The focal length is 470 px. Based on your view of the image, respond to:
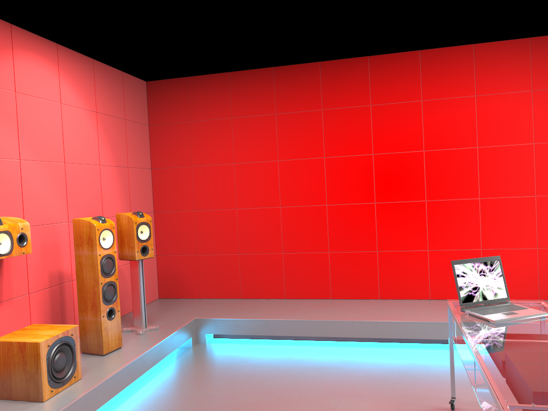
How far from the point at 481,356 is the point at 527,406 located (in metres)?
0.46

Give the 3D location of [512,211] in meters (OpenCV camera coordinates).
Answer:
(2.30, 0.06, 4.58)

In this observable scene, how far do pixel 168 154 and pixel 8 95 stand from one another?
2.11 m

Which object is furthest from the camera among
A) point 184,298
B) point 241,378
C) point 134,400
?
point 184,298

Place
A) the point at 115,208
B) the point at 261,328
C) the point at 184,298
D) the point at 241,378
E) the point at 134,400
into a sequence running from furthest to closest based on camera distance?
the point at 184,298
the point at 115,208
the point at 261,328
the point at 241,378
the point at 134,400

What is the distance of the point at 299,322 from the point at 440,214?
1.78m

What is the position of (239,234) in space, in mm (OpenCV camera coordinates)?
(-381, 322, 5234)

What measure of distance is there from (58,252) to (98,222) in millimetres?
573

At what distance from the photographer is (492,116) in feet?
15.0

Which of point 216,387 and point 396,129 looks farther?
point 396,129

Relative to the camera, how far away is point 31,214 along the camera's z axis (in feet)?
11.8

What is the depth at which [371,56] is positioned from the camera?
15.8 ft

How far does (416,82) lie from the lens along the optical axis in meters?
4.73

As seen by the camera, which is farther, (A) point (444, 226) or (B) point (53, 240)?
(A) point (444, 226)

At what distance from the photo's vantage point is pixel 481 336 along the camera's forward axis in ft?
7.35

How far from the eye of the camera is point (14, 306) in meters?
3.40

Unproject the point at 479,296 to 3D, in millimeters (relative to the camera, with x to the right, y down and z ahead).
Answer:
(1170, 520, 2706)

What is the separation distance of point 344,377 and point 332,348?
2.17ft

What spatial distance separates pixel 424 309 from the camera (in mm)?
4429

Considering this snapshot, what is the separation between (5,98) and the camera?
134 inches

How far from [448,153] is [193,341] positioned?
3.07 metres

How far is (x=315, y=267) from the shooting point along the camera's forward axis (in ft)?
16.6

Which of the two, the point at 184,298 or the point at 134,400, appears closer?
the point at 134,400
